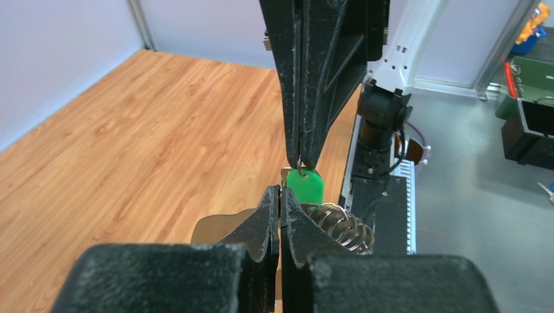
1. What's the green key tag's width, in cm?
2 centimeters
